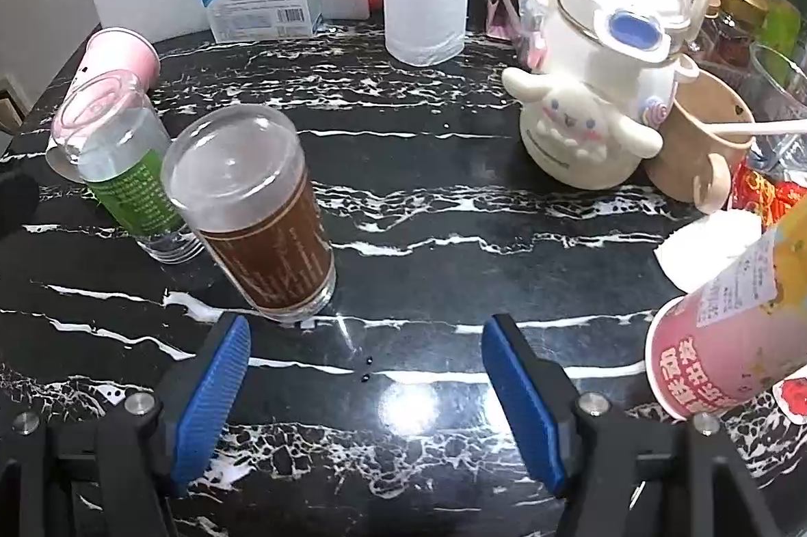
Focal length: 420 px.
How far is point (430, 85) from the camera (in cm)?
36.8
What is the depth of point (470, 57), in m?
0.392
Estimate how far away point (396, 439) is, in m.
0.203
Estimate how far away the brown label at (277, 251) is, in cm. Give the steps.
Actual span ≈ 4.9 cm
Edge pixels: (234, 277), (321, 227)
Span in pixels = √((321 − 234)² + (277 − 227)²) = 100 px
Distance = focal length × actual span ÷ span in pixels = 420 × 4.9 ÷ 100 = 20.6 cm
